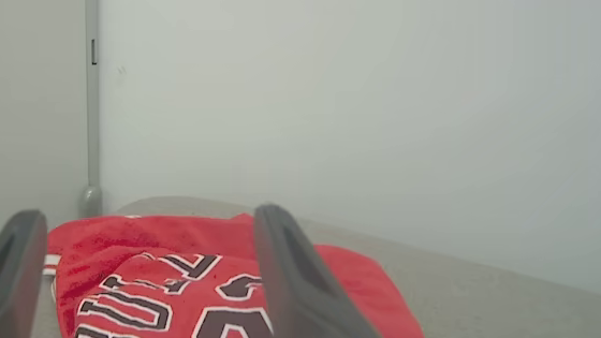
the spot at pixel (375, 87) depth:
25.8 in
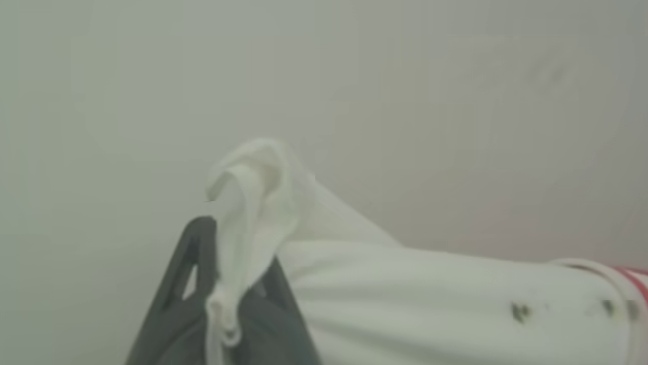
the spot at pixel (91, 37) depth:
9.9 in
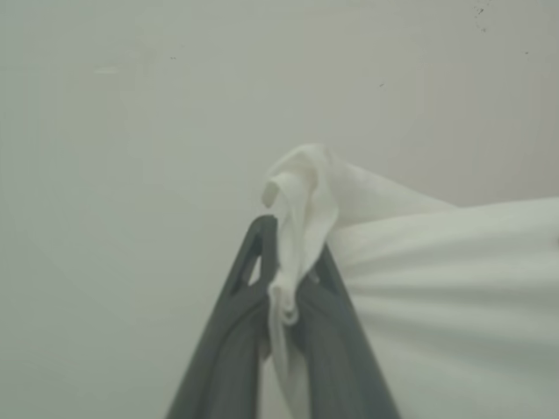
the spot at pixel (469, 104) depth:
16.3 in
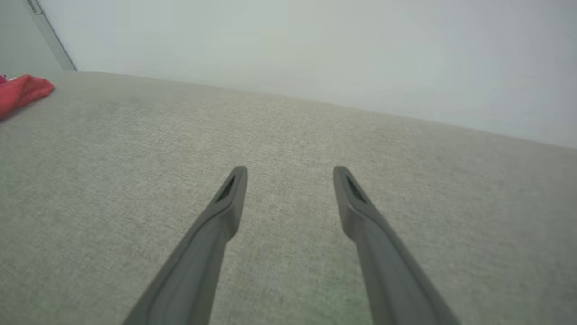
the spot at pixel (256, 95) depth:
12.5 in
